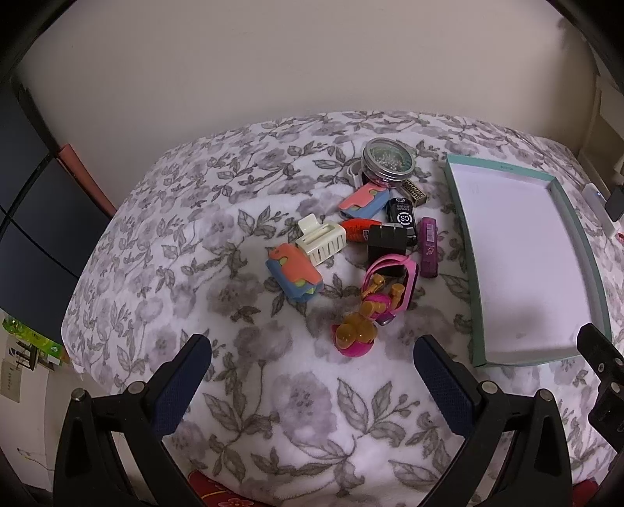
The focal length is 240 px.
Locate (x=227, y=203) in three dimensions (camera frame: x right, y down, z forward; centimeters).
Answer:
(-14.3, -11.0, 38.3)

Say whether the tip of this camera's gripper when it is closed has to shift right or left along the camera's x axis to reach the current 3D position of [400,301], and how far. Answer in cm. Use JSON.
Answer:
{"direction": "right", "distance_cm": 8.3}

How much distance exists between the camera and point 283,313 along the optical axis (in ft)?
0.837

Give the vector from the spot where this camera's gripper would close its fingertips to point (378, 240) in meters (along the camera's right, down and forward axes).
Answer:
(0.063, -0.061, 0.087)

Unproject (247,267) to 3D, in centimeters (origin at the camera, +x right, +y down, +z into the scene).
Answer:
(-8.1, -0.1, 29.9)

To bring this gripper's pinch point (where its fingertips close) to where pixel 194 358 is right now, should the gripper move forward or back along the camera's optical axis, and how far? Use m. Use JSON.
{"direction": "back", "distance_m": 0.042}

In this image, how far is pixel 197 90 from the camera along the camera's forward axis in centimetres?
49.0

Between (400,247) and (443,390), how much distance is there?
0.500 feet

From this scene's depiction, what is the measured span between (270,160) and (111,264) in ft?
1.381

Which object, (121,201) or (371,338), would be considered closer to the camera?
(371,338)

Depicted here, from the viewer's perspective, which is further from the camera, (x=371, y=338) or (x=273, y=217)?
(x=273, y=217)

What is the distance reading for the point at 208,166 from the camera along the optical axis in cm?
48.4

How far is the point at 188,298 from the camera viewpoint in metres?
0.296

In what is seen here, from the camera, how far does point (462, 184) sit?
0.288 meters

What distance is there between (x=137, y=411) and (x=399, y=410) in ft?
0.667

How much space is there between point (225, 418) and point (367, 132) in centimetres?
50.9

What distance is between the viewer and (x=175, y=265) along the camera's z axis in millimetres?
336

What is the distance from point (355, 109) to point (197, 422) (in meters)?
0.651

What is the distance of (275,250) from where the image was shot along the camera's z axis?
0.909 ft

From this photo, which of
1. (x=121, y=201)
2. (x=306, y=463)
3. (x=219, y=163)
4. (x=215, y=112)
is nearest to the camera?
(x=306, y=463)

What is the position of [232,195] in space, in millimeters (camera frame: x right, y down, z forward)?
(-138, -126, 391)

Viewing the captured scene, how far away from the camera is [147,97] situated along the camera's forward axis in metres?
0.502

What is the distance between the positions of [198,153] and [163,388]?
0.655m

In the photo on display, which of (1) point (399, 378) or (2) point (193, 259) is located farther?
(2) point (193, 259)

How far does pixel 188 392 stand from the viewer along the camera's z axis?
0.259 ft

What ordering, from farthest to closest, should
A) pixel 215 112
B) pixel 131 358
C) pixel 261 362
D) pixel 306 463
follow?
pixel 215 112, pixel 131 358, pixel 261 362, pixel 306 463

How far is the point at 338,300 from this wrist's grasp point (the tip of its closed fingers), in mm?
122
